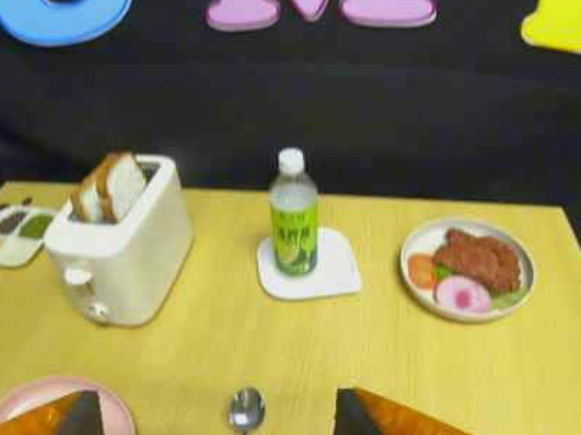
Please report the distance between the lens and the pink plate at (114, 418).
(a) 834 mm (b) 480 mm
(b)
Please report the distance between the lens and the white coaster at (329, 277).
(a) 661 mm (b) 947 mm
(a)
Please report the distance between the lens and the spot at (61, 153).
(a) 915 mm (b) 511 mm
(a)
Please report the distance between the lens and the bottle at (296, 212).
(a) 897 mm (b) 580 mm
(b)
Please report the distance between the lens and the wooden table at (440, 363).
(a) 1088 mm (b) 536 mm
(b)
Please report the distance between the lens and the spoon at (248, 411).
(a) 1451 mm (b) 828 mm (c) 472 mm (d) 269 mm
(c)
